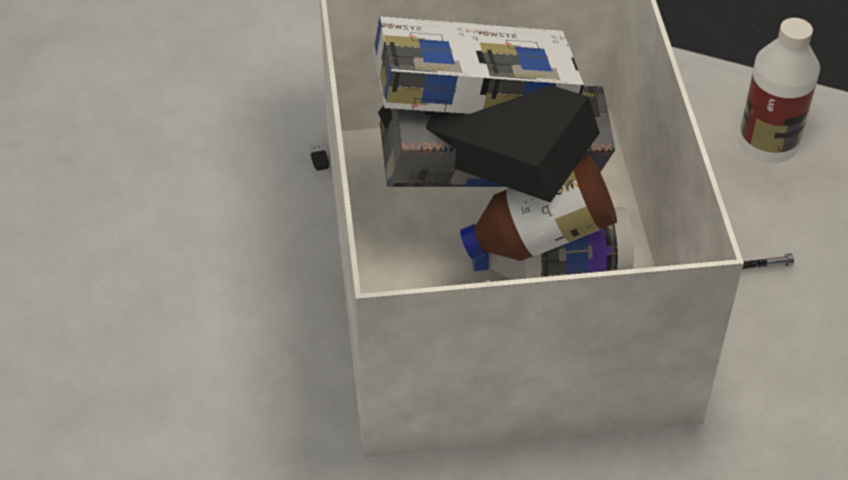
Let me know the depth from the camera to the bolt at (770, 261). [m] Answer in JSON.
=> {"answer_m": 1.45}
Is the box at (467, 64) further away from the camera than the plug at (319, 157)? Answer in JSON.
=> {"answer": false}
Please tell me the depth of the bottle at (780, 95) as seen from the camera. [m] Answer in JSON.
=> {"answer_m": 1.48}
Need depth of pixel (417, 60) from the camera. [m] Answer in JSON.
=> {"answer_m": 1.32}
